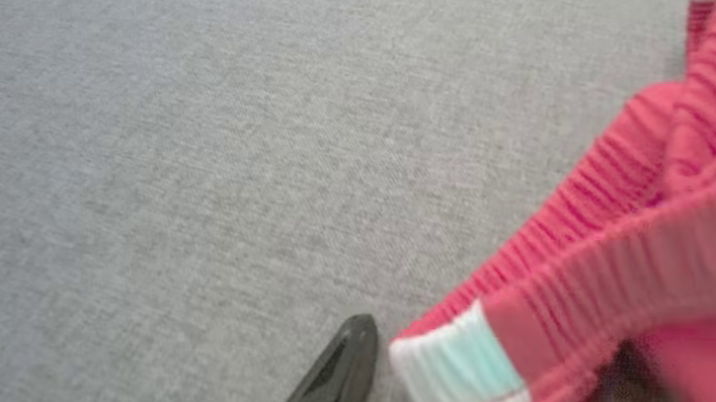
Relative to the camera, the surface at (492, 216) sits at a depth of 11.2 cm.
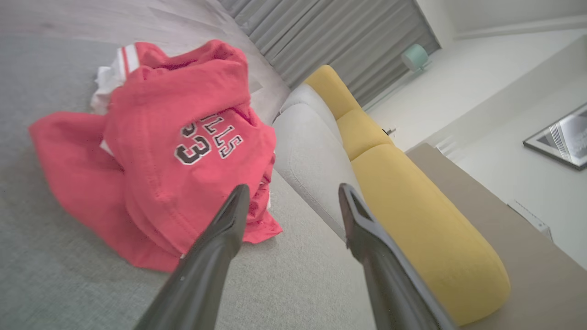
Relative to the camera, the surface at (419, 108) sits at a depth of 227.1 cm.
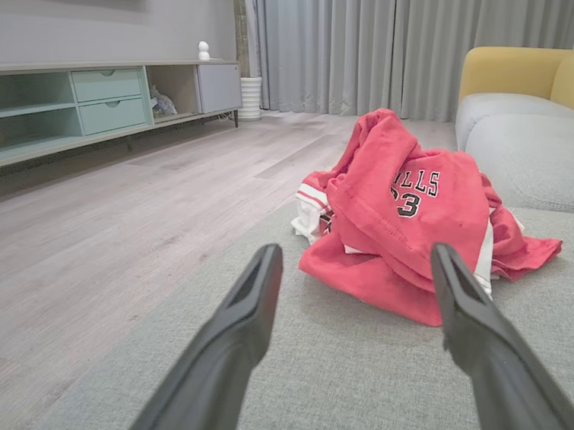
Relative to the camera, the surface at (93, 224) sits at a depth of 143.8 cm.
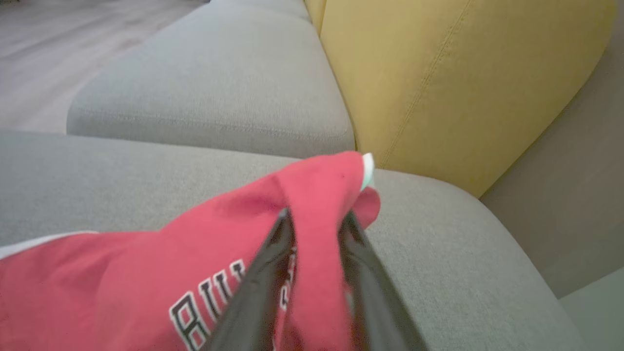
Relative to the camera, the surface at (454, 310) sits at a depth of 21.7 cm.
